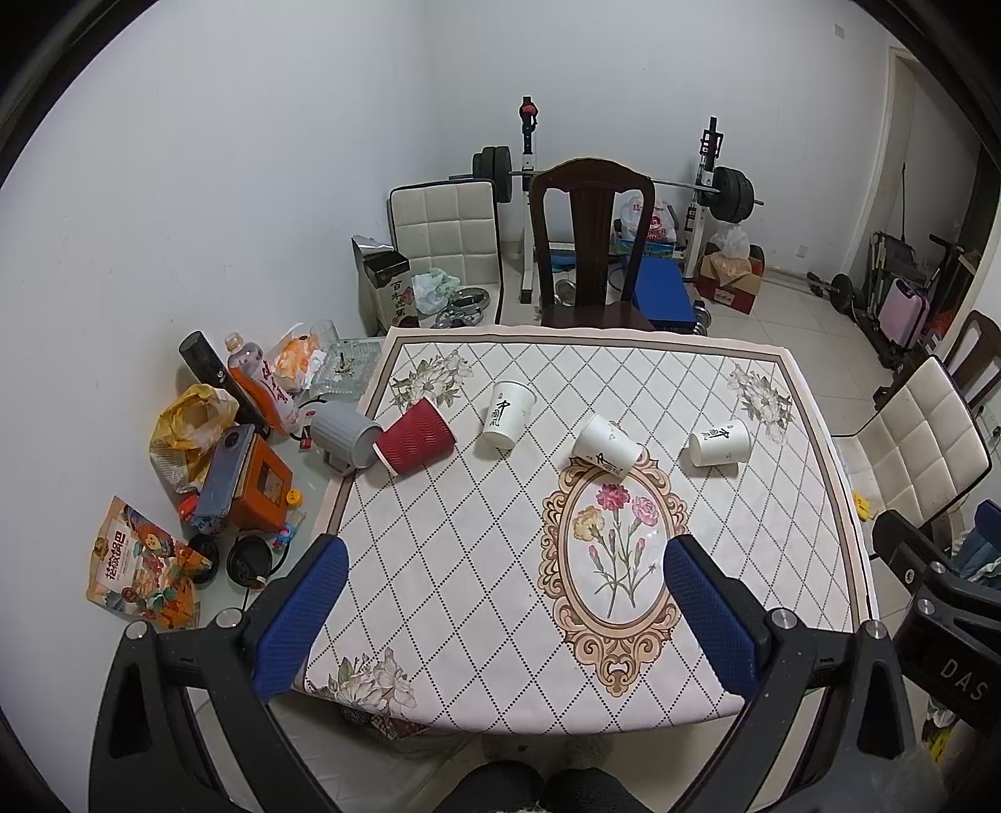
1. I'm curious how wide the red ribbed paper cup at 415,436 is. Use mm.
112 mm.
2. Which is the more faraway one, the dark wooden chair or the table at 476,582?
The dark wooden chair.
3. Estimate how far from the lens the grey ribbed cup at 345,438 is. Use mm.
546 mm.
